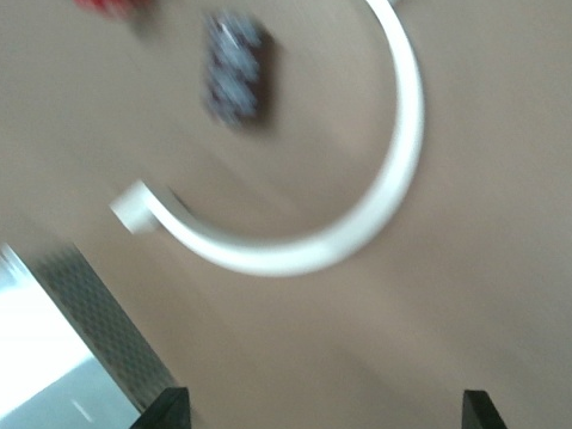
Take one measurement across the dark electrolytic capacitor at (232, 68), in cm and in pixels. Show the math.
Physical size ≈ 2.7 cm
Edge pixels: (206, 68), (262, 70)
Apparent size = sqrt((262 - 206)^2 + (70 - 68)^2) = 56 px
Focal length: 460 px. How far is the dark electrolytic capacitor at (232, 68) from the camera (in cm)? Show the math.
Depth = focal length * physical size / apparent size = 460 * 2.7 / 56 = 22.2 cm
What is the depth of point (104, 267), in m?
0.288
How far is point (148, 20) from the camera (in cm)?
24.8
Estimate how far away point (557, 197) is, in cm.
23.8
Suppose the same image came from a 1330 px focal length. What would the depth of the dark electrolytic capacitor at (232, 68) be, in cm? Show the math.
Depth = focal length * physical size / apparent size = 1330 * 2.7 / 56 = 64.1 cm
